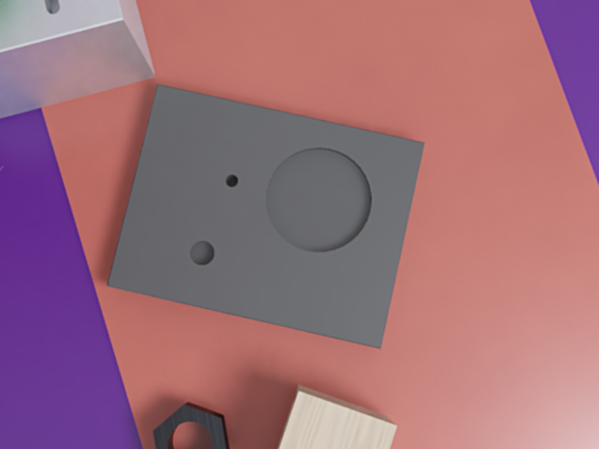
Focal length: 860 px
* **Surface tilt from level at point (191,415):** 0 deg
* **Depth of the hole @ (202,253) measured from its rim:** 4 millimetres
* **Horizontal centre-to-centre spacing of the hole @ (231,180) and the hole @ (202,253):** 30 millimetres
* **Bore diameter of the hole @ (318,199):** 41 millimetres
